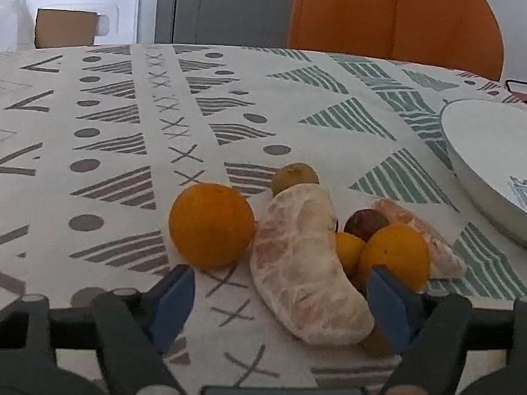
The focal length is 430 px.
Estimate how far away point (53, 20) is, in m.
1.33
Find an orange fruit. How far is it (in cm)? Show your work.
Position in the image: (209, 220)
Endpoints: (187, 188), (235, 260)
Apparent span = sqrt((235 - 187)**2 + (260 - 188)**2) = 87 px
True span ~ 4.0 cm
Depth = focal length * true span / apparent span = 430 * 4.0 / 87 = 19.8 cm
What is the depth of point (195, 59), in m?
0.41
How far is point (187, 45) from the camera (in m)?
0.44
